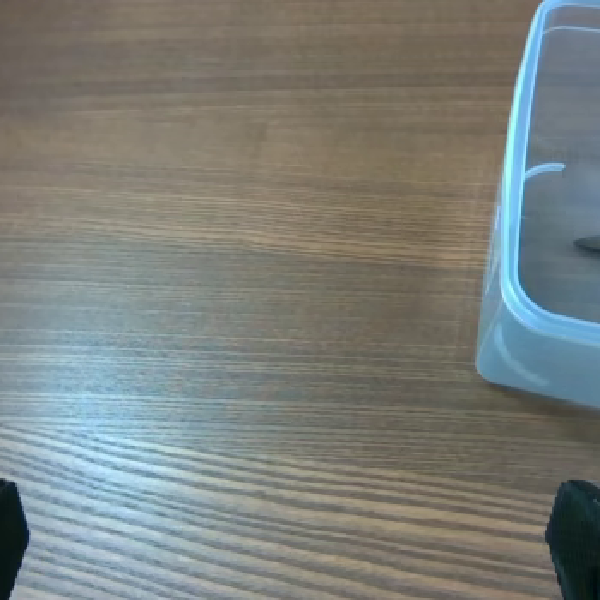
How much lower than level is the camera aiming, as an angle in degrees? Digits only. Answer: 63
